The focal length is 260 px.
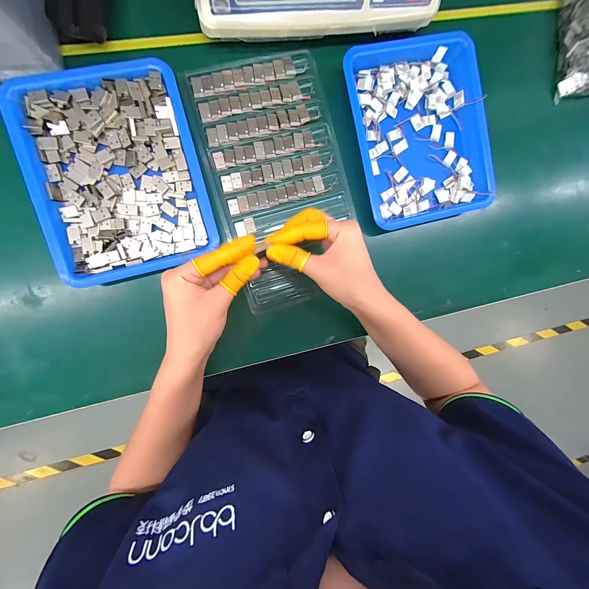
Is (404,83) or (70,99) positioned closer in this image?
(70,99)

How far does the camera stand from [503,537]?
16.1cm

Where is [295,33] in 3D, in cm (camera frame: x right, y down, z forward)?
(0.1, -30.0, 30.0)

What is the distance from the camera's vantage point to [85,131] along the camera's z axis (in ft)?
0.93

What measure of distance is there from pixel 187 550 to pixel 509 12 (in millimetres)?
763

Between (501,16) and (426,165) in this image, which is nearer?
(426,165)

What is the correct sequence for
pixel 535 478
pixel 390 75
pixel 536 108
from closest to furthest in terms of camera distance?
pixel 535 478 < pixel 390 75 < pixel 536 108

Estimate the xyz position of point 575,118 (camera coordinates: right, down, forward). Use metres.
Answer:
(0.415, -0.259, 0.385)

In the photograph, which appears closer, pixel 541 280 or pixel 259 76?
pixel 259 76

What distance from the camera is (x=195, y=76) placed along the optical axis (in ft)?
0.99

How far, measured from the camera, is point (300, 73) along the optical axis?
1.045ft

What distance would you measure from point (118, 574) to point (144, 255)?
267 mm

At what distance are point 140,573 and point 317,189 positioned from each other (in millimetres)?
373

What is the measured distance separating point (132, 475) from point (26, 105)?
1.297ft

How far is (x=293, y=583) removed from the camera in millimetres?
127

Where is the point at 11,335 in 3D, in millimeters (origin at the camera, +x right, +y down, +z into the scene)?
(-325, 47, 300)

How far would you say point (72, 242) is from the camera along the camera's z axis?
0.29 meters

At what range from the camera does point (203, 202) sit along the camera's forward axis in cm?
29.7

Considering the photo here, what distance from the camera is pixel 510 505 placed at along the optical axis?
0.18m

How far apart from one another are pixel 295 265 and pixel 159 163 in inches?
8.00

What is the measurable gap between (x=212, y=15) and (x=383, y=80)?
206 millimetres

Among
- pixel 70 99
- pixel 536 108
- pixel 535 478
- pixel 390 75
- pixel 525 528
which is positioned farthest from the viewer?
pixel 536 108

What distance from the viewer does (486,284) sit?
1.240 ft
